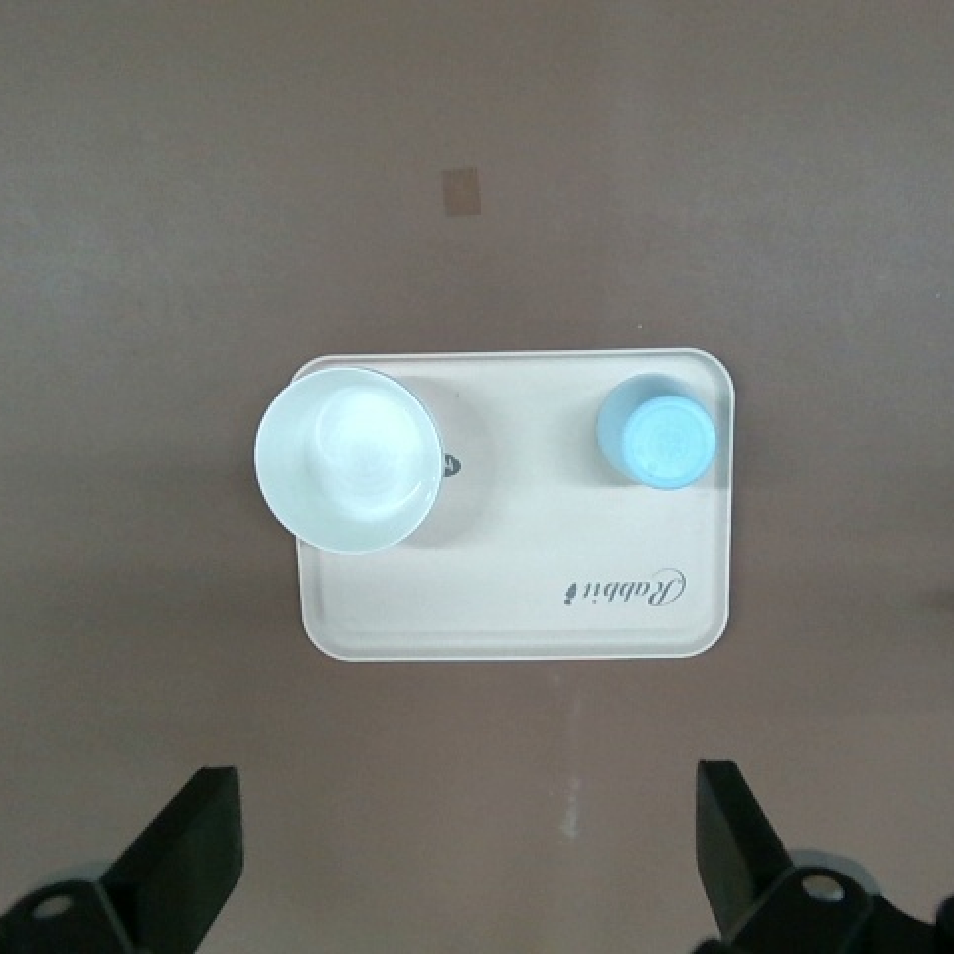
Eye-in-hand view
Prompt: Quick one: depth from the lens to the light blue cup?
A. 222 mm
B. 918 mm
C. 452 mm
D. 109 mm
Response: C.

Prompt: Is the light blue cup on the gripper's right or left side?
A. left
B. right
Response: B.

